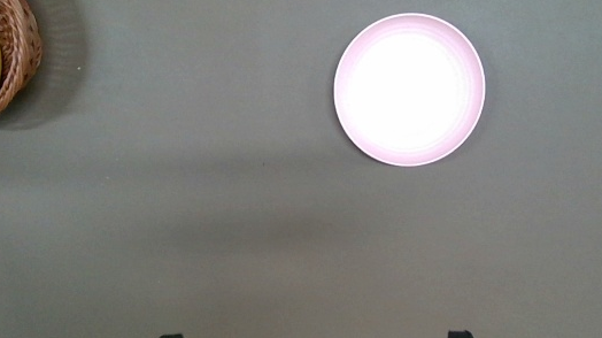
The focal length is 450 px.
Q: Am I right that the pink plate is wider than 30 centimetres? Answer yes or no.
A: no
Q: What distance is the pink plate from the camera at?
A: about 59.2 centimetres
